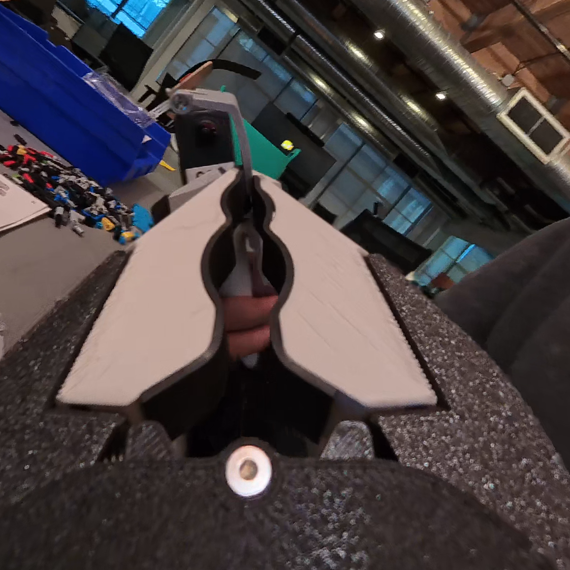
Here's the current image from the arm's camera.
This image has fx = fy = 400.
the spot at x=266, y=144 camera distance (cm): 147
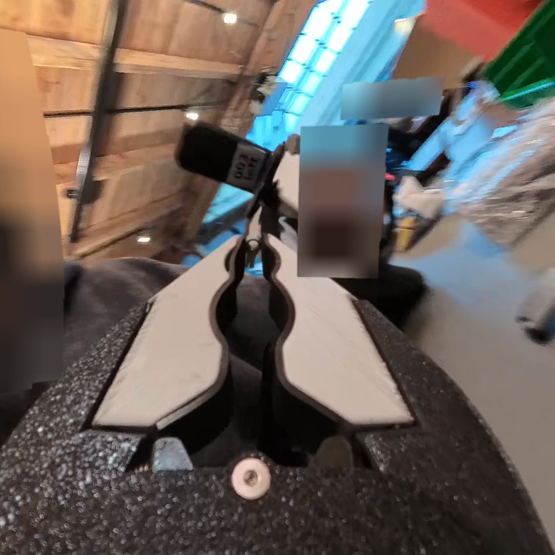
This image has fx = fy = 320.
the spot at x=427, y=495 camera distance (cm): 5
